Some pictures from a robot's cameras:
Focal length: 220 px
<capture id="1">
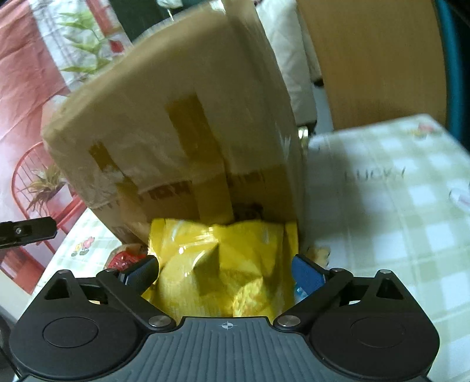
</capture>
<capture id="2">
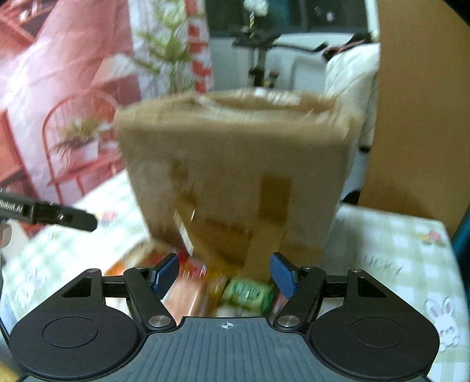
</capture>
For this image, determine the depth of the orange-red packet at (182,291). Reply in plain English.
Roughly 9.3 in from the viewpoint.

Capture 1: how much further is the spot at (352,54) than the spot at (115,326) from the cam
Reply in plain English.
Roughly 12.1 in.

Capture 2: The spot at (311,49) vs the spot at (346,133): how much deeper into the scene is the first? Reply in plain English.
Around 34.5 in deeper.

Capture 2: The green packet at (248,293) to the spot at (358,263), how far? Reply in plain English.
Estimated: 7.6 in.

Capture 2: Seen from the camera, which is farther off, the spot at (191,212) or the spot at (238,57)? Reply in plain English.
Looks like the spot at (238,57).

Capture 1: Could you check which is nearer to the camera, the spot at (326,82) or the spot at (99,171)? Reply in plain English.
The spot at (99,171) sits closer.

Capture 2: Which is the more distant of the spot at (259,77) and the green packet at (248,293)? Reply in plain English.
It would be the spot at (259,77).

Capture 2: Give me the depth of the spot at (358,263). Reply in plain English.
Roughly 12.1 in from the viewpoint.

